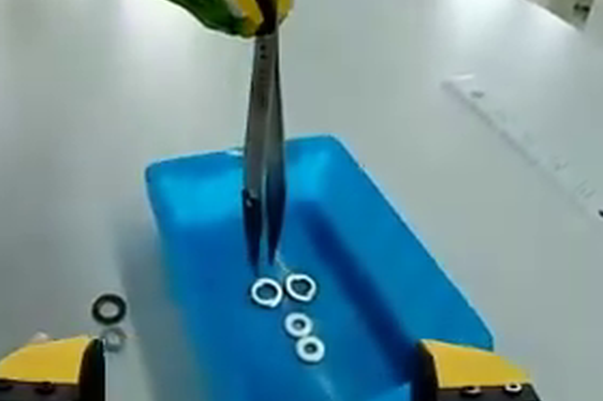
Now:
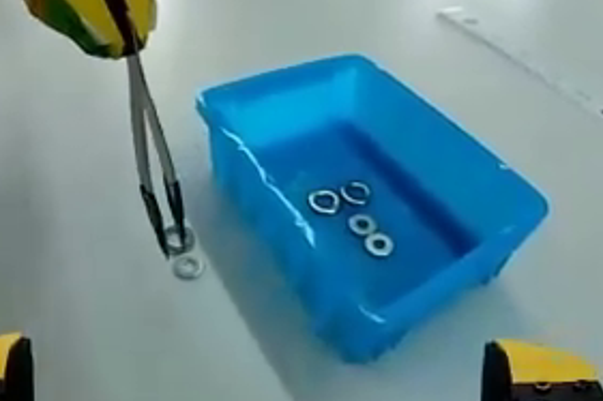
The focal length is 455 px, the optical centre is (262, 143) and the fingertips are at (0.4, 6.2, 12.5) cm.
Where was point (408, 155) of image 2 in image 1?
[364, 252]
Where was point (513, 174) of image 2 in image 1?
[460, 297]
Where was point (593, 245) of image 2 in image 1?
[557, 361]
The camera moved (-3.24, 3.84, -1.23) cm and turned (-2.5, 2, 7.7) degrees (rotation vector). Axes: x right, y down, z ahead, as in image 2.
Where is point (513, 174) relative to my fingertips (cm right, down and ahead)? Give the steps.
Same point in image 1: (460, 297)
Lens distortion: too large to triangulate
Depth ≈ 20.7 cm
Right of the camera ≈ 12.9 cm
Down from the camera ≈ 1.6 cm
From the fingertips = (right, down, depth) - fingertips = (12.9, 1.6, 20.7) - (0.4, 6.2, 12.5) = (12.5, -4.6, 8.2) cm
Is that point where the fingertips would close? no
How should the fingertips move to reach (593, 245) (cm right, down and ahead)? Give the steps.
Same point in image 1: (557, 361)
Lens distortion: too large to triangulate
Depth ≈ 23.3 cm
Right of the camera ≈ 21.5 cm
Down from the camera ≈ 6.7 cm
From the fingertips = (right, down, depth) - fingertips = (21.5, 6.7, 23.3) - (0.4, 6.2, 12.5) = (21.1, 0.5, 10.8) cm
Is that point where the fingertips would close? no
